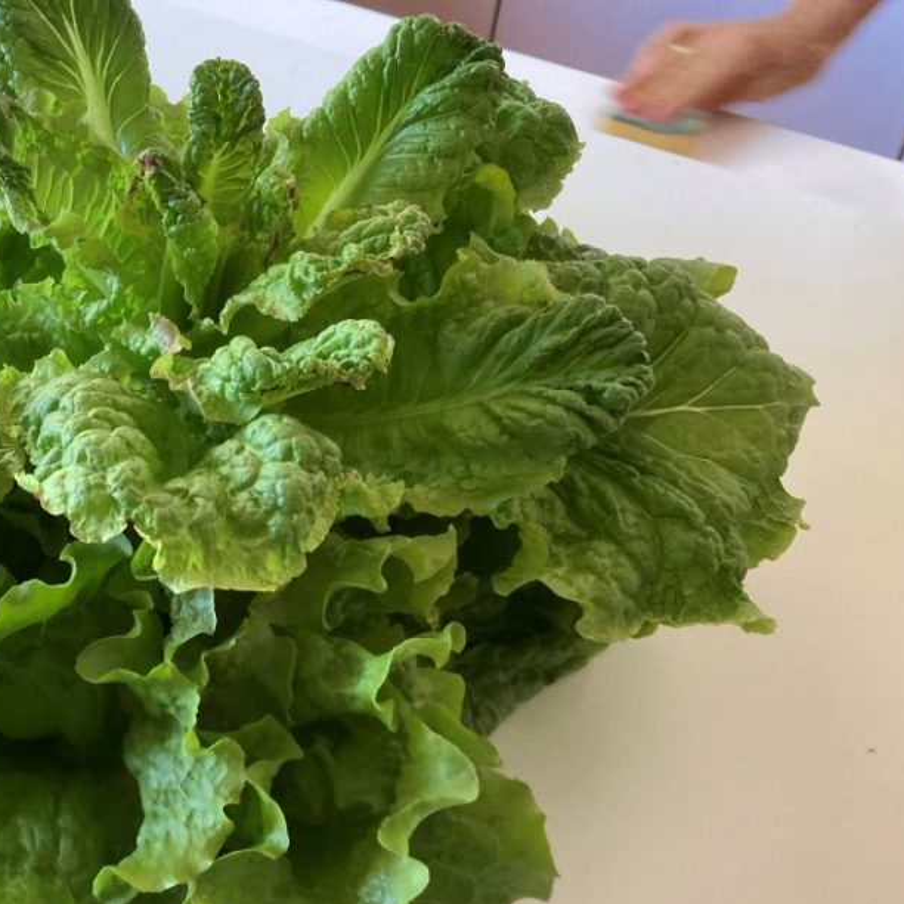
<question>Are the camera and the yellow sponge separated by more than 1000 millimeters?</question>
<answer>Yep</answer>
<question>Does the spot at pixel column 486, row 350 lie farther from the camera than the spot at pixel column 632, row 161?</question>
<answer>Nope</answer>
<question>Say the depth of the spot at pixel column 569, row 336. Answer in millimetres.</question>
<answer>Around 1111 millimeters</answer>
